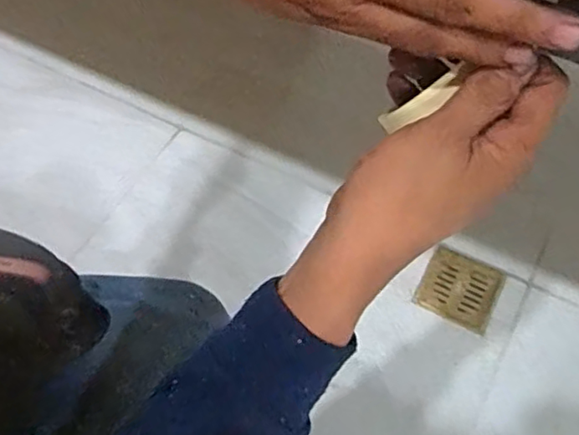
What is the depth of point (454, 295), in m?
0.846
